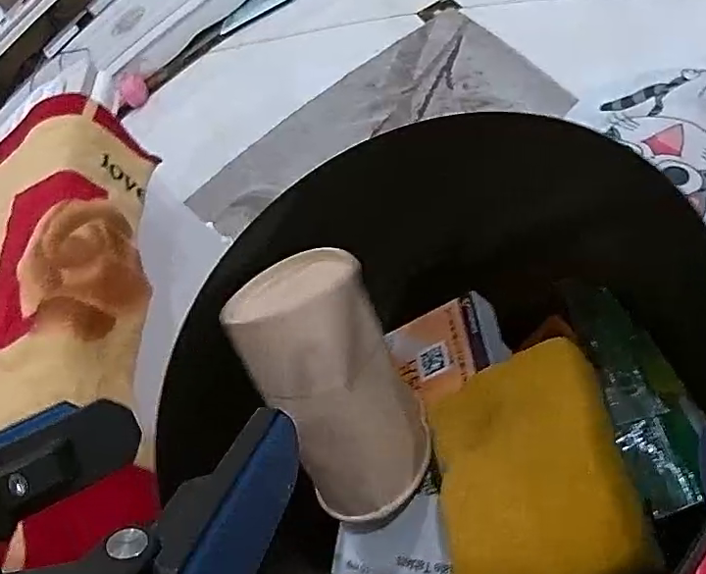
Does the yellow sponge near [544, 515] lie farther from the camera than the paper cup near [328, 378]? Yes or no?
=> no
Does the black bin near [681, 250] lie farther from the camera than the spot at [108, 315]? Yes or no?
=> no
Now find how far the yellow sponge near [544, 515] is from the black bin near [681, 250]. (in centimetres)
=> 9.4 centimetres
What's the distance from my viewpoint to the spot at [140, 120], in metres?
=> 1.642 metres
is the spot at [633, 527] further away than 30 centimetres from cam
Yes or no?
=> no
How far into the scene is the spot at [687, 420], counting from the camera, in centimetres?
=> 20.3 centimetres
